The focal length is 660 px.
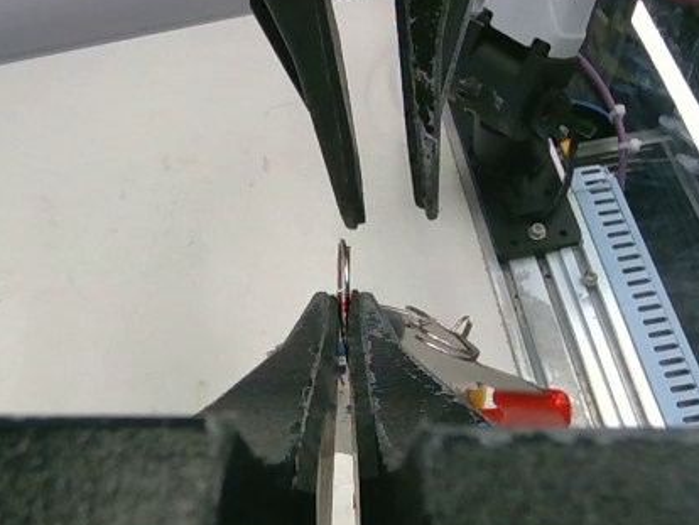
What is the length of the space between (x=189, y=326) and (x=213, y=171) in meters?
0.151

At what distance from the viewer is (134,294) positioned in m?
0.552

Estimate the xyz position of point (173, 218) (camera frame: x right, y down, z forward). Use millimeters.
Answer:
(-156, -39, 583)

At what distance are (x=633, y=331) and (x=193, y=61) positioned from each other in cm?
48.7

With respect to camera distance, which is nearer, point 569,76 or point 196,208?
point 569,76

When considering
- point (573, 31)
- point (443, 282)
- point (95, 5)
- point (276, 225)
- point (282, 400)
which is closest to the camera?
point (282, 400)

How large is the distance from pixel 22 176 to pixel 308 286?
308 millimetres

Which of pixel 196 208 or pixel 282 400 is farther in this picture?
pixel 196 208

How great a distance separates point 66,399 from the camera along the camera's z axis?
1.693 ft

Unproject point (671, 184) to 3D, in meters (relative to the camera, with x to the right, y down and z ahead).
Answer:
(0.269, -0.065, 0.548)

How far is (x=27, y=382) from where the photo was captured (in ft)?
1.726

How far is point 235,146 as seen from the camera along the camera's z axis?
61.3 centimetres

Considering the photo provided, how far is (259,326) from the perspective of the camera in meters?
0.527

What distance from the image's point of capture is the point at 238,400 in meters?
0.086

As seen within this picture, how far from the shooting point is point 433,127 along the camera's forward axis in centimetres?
14.4

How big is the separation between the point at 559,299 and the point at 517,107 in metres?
0.157

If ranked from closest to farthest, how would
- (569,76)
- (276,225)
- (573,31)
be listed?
(573,31) → (569,76) → (276,225)

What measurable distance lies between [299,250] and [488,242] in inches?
6.15

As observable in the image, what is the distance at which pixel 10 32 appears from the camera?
726 millimetres

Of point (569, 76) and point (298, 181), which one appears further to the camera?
point (298, 181)

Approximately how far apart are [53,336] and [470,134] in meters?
0.391

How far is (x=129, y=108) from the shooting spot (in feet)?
2.133

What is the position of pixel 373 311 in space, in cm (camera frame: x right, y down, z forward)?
(0.5, 0.9, 13.0)
